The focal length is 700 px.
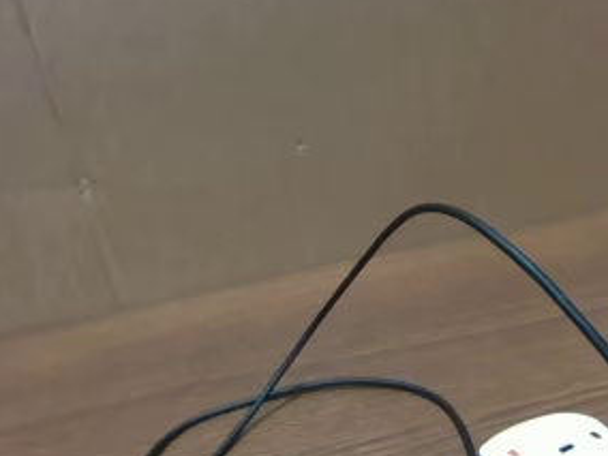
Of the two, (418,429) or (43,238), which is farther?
(43,238)

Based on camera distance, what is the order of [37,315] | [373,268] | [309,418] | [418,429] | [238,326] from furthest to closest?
1. [37,315]
2. [373,268]
3. [238,326]
4. [309,418]
5. [418,429]

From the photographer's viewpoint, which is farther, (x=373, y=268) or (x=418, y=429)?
(x=373, y=268)

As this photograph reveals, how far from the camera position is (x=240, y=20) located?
0.572m

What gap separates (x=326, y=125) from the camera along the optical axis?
1.972 feet

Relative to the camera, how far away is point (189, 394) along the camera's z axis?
48.8 centimetres

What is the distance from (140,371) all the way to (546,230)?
1.204ft

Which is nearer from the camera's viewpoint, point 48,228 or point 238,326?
point 238,326

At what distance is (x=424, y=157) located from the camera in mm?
612

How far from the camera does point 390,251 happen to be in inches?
24.99

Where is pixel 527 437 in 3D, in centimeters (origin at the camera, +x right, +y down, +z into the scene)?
(11.1, 10.4, 33.3)

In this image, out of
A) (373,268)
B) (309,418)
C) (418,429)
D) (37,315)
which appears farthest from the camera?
(37,315)

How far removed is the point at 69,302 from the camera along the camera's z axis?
0.646 meters

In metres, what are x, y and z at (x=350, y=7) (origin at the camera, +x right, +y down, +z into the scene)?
(0.038, -0.178, 0.571)

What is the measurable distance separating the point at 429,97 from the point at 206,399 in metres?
0.311

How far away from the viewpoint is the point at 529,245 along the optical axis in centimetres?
59.1

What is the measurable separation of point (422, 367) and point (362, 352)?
5.0 cm

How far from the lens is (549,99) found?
599 millimetres

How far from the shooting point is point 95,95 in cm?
59.0

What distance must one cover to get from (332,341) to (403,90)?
22.5cm

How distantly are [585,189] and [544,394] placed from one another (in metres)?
0.285

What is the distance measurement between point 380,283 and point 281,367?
15.8cm

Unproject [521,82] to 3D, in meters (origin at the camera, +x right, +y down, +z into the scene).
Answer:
(0.186, -0.124, 0.593)
